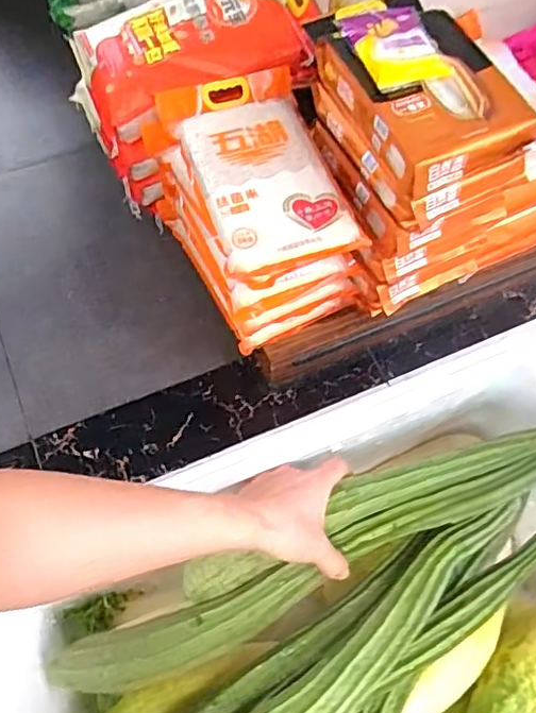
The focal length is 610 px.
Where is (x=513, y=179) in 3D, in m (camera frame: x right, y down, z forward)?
(0.455, -0.330, 1.137)

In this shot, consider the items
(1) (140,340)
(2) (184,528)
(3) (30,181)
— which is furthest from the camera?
(3) (30,181)

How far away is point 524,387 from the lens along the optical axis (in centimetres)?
60.9

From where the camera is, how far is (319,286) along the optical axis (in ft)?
4.08

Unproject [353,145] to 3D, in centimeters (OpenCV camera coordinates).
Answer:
(16.0, -39.5, 114.6)

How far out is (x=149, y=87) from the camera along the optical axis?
1.27 meters

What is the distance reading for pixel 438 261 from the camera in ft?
4.15

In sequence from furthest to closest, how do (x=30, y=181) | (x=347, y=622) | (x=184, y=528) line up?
(x=30, y=181) → (x=347, y=622) → (x=184, y=528)

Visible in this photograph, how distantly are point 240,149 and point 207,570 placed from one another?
876 mm

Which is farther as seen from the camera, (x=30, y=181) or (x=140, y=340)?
(x=30, y=181)

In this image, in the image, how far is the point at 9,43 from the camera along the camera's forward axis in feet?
6.91

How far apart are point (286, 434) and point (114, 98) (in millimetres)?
989

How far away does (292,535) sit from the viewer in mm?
480

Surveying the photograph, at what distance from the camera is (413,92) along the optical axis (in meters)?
1.05

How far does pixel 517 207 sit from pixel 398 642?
1045mm

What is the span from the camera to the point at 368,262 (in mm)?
1218

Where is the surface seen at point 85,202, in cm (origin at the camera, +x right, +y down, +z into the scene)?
(-49.1, -41.5, 165.6)

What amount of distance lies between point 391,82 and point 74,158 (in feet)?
3.23

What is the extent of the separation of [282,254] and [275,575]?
2.154 ft

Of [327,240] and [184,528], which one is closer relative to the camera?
[184,528]

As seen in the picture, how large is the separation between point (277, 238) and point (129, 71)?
0.52 metres

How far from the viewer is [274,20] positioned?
129.2 cm
